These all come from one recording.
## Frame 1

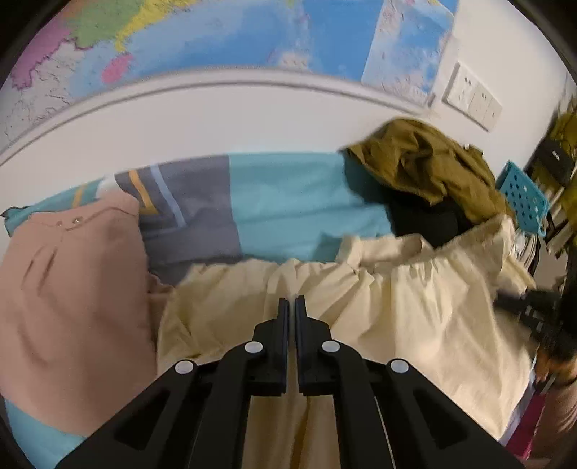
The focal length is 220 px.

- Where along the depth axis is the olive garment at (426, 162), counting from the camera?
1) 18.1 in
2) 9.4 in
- 2)
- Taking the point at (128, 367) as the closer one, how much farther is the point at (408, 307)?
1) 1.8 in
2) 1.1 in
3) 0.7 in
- 1)
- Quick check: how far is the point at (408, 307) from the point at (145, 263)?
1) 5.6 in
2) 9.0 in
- 2)
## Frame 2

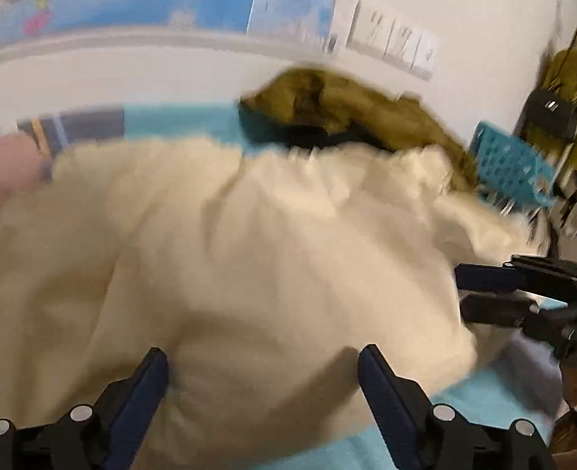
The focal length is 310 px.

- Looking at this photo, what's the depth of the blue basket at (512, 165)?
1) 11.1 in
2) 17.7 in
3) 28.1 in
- 3)
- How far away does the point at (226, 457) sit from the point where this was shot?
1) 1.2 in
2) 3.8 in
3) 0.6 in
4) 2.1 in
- 2)
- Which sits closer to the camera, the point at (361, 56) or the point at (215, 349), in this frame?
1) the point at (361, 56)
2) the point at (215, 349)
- 2)
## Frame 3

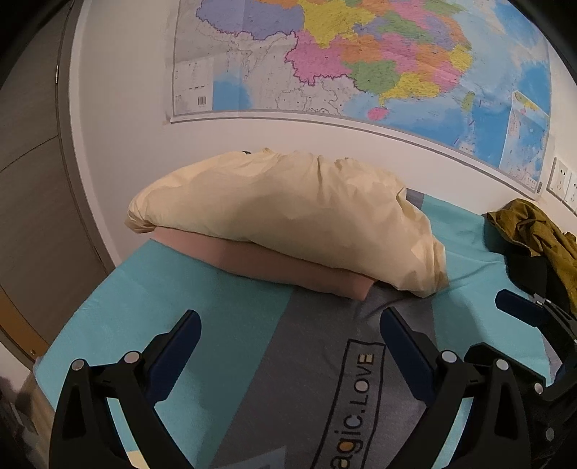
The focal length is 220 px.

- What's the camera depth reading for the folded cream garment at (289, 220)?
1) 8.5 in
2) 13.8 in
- 1)
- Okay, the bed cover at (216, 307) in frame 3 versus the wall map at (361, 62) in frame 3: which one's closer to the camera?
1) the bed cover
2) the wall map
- 1)
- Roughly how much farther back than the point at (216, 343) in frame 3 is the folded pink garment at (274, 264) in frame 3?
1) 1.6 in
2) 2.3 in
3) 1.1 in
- 2)
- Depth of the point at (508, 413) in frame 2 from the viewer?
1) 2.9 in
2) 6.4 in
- 2)
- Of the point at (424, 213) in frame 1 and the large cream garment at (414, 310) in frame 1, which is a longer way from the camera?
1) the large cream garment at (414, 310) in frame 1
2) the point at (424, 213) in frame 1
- 2)
